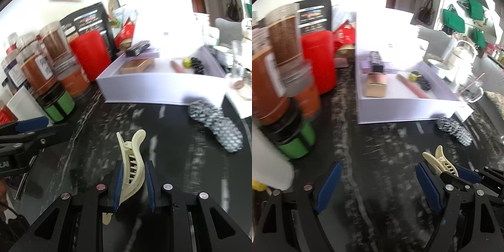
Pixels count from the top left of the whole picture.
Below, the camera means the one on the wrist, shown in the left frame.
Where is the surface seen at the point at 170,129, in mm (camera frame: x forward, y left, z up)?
(161, -63, -4)

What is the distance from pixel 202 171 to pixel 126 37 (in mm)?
443

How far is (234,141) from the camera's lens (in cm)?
9.9

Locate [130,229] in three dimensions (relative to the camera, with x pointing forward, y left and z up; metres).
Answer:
(0.092, -0.003, -0.110)

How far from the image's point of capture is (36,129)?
83 millimetres

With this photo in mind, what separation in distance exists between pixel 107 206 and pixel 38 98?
0.872ft

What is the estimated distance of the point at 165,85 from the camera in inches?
6.60

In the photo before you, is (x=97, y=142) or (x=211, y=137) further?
(x=97, y=142)

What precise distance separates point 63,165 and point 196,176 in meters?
0.198

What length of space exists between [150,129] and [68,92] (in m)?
0.226

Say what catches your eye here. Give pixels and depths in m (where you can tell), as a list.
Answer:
- pink tube (176, 67): 0.249 m
- green jar (57, 106): 0.229 m
- shallow white box (156, 91): 0.183 m
- black-and-white patterned clip (214, 125): 0.120 m
- black case (139, 48): 0.231 m
- white container (24, 106)

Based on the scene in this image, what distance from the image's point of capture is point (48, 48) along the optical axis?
19.8cm

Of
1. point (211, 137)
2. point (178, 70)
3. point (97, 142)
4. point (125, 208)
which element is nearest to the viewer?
point (125, 208)

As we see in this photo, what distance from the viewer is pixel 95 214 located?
0.166ft

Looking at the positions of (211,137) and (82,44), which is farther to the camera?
(82,44)

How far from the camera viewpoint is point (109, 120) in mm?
209

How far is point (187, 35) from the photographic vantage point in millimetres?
248

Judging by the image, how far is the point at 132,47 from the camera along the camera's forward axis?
240 millimetres
